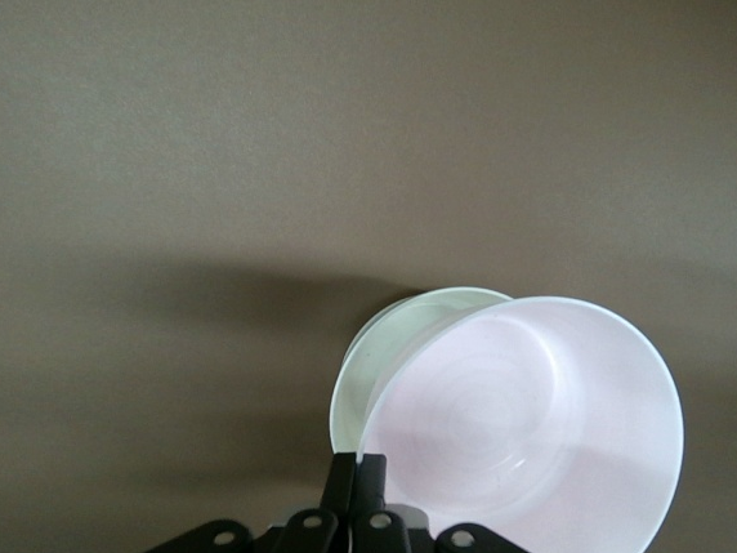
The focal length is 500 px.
Taking 30 cm as the threshold, is the pink bowl at <540, 431> beyond it from the camera?
nope
What's the 3D distance the spot at <420, 450> to the pink bowl at <540, 431>? Report lengths in centimetres.
Around 5 cm.
camera to the spot at <88, 455> distance pls
Report lengths in centimetres.
Around 25 cm.
Estimate the camera's range to the spot at <494, 34>. Report lengths in centimetres.
That's 25 cm.
Is the camera more than 10 cm away from the spot at <40, 79>?
yep
